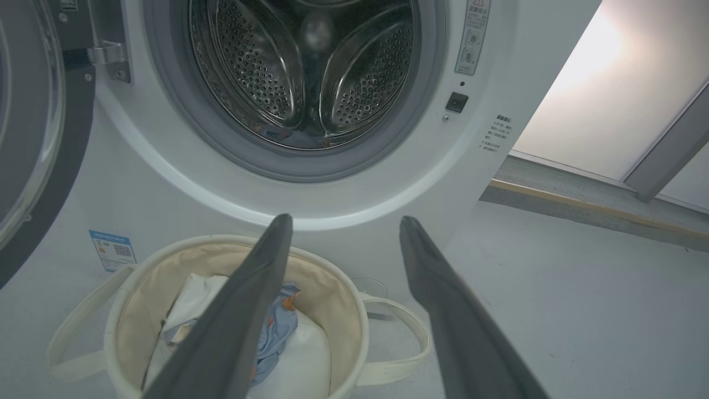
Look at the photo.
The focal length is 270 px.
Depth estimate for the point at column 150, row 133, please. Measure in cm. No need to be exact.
about 35 cm
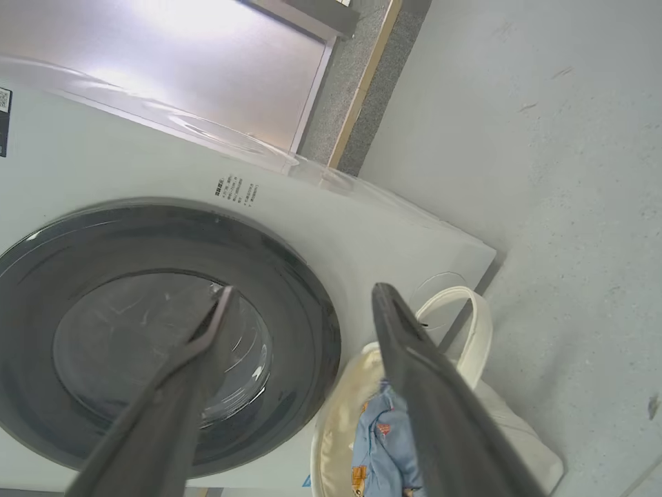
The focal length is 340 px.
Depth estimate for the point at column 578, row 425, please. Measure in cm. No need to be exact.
about 43 cm
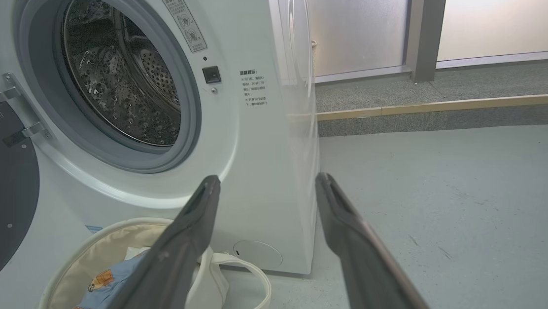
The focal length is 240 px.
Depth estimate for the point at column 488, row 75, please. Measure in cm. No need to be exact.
about 99 cm
